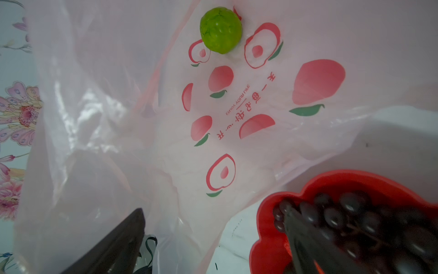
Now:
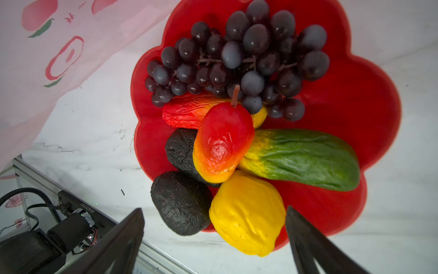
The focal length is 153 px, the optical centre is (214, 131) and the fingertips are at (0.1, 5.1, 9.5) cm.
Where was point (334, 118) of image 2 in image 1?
out of view
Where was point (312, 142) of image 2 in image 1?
out of view
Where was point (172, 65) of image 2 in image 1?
[315, 224]
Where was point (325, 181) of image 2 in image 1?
out of view
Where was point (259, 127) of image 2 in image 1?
out of view
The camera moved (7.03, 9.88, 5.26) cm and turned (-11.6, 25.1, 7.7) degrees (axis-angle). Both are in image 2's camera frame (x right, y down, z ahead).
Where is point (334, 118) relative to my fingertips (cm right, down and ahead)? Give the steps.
Same point in image 1: out of view, so can't triangulate
Depth ≈ 14.5 cm
Right of the camera = (x − centre x) × depth ÷ focal length = (334 − 214) × 14.5 ÷ 153 = 11.4 cm
Down from the camera = (y − centre y) × depth ÷ focal length = (118 − 131) × 14.5 ÷ 153 = -1.2 cm
From the fingertips = (right, down, depth) − fingertips = (11.4, -1.2, 14.5) − (0.1, 5.1, 9.5) = (11.3, -6.3, 5.0) cm
Between the fingers? no
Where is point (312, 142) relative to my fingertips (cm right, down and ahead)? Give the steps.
Same point in image 1: out of view, so can't triangulate
Depth ≈ 12.5 cm
Right of the camera = (x − centre x) × depth ÷ focal length = (312 − 214) × 12.5 ÷ 153 = 8.0 cm
Down from the camera = (y − centre y) × depth ÷ focal length = (142 − 131) × 12.5 ÷ 153 = 0.9 cm
From the fingertips = (right, down, depth) − fingertips = (8.0, 0.9, 12.5) − (0.1, 5.1, 9.5) = (7.9, -4.2, 3.0) cm
Between the fingers? no
